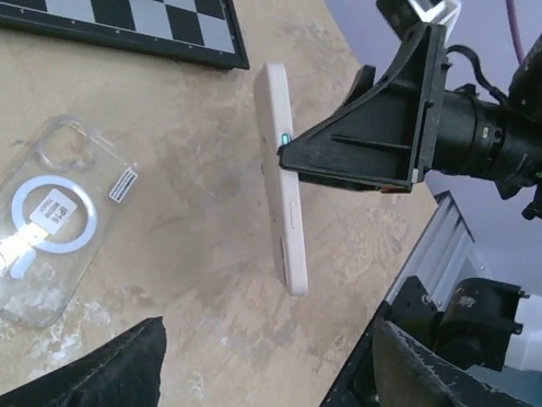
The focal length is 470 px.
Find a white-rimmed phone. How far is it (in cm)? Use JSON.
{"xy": [271, 89], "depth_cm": 28.1}
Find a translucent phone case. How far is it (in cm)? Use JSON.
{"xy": [24, 251], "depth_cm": 31.4}
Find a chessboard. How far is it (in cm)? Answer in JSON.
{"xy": [172, 21], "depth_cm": 42.4}
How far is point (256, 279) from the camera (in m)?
0.45
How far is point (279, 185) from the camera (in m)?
0.29
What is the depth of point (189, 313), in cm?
39.2
